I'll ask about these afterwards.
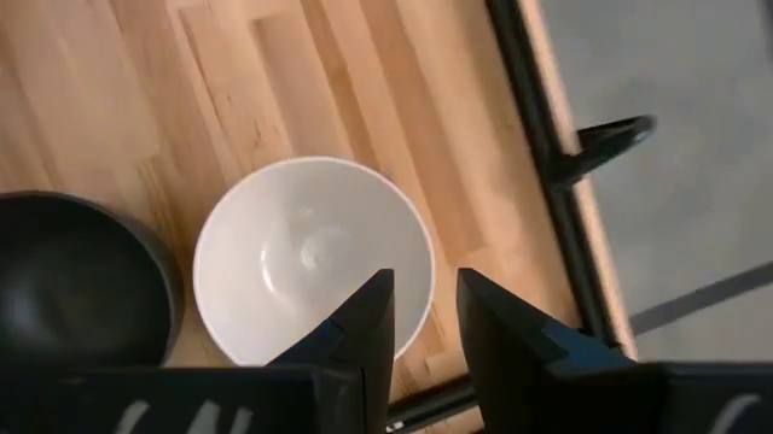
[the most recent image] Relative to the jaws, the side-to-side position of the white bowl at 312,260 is 78 mm left.
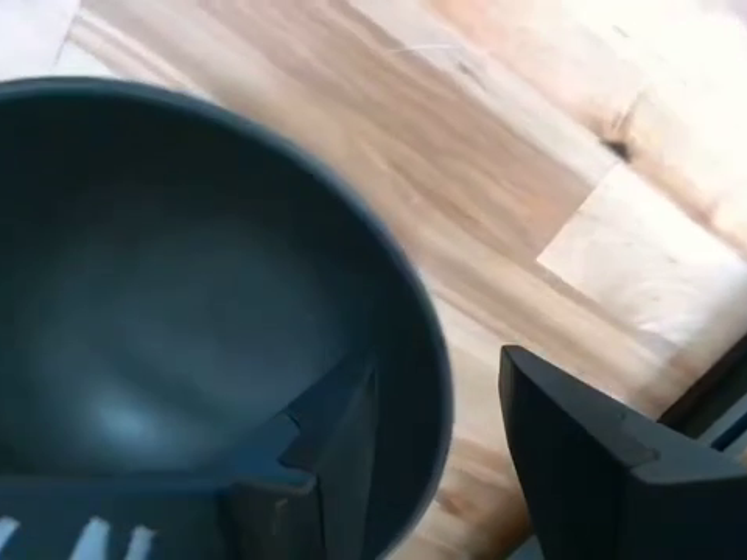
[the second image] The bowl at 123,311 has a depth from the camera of 166 mm.
